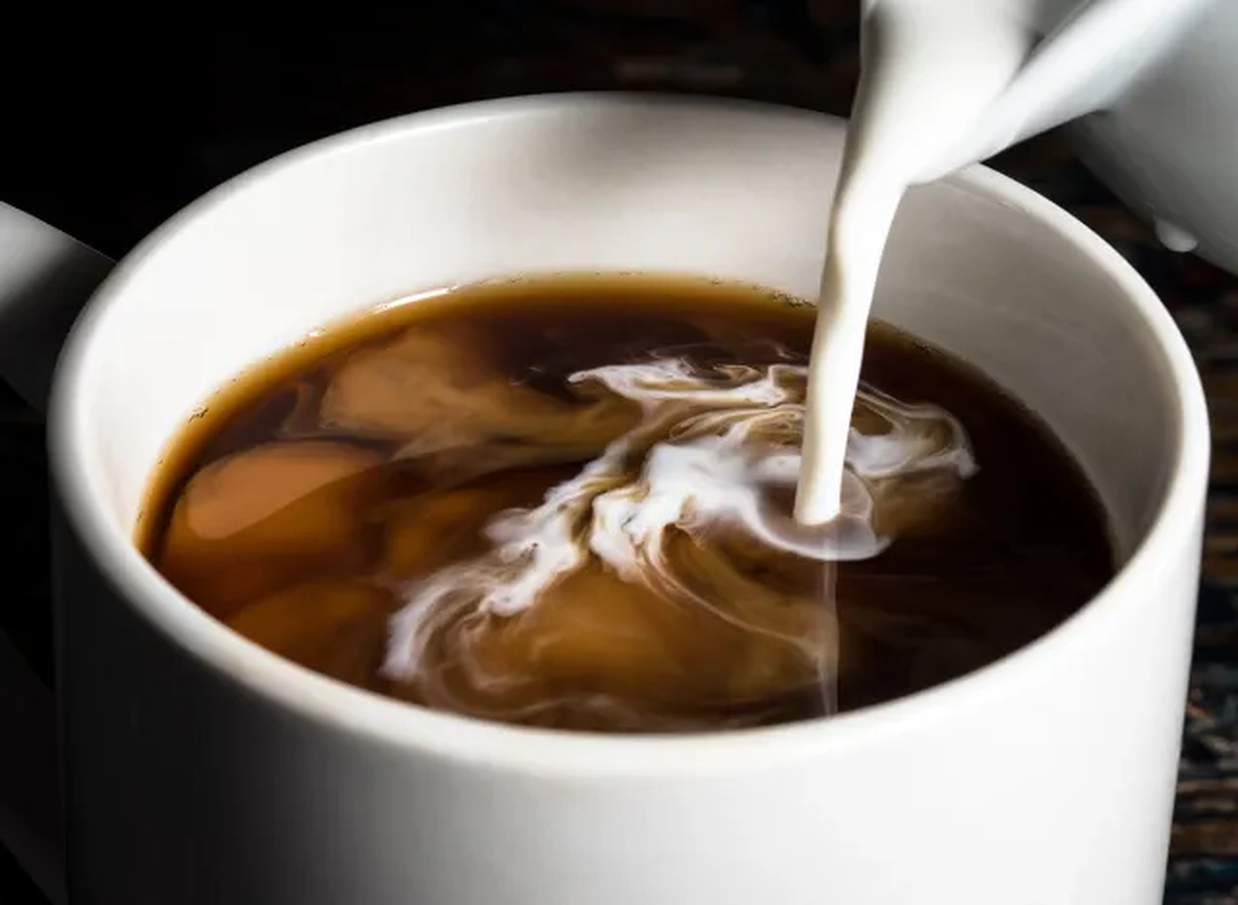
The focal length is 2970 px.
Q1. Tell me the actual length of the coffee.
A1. 8.2cm.

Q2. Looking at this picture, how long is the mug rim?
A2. 7.5cm.

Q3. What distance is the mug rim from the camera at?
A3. 19.3cm.

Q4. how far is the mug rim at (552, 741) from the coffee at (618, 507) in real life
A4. 6.5cm.

